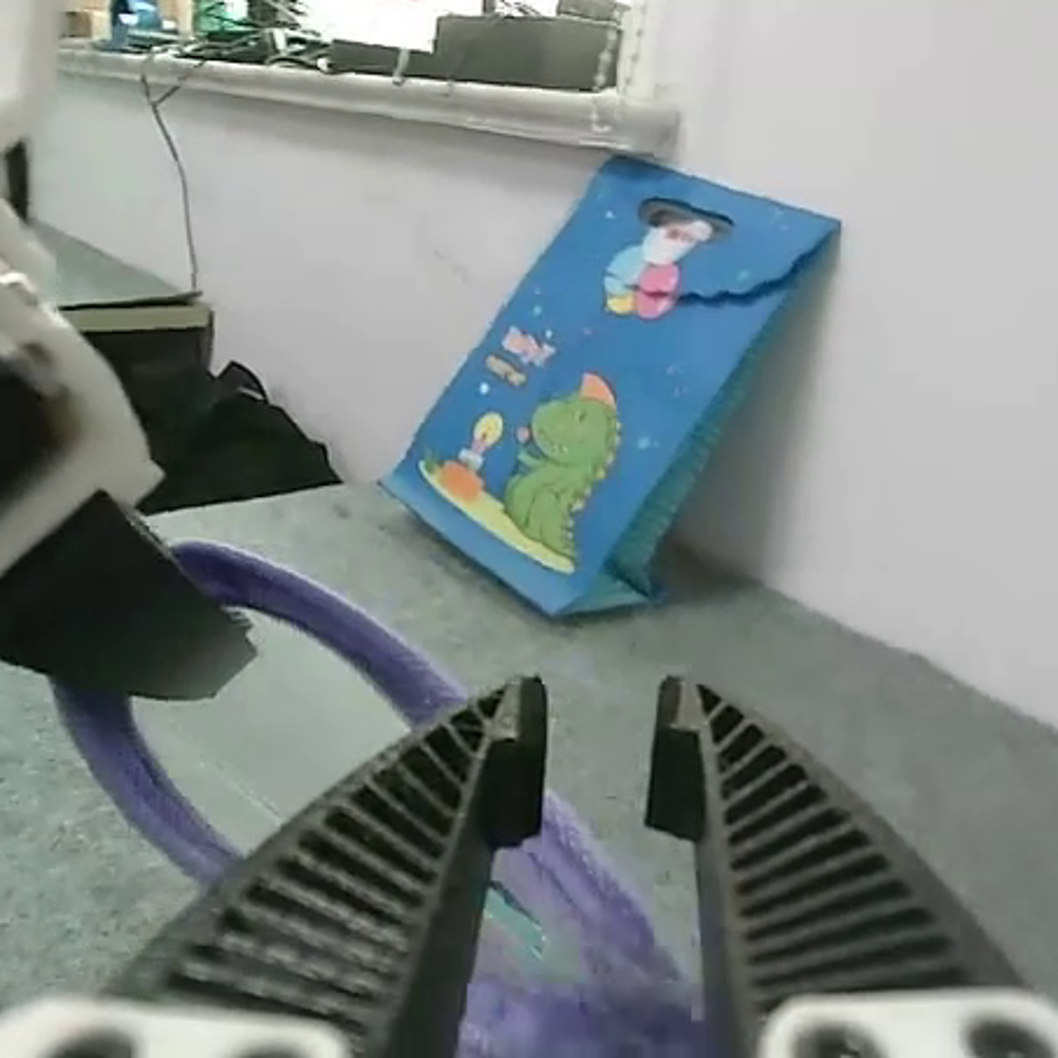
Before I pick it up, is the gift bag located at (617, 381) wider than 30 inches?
nope

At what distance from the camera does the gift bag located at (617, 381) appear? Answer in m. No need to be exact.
0.60

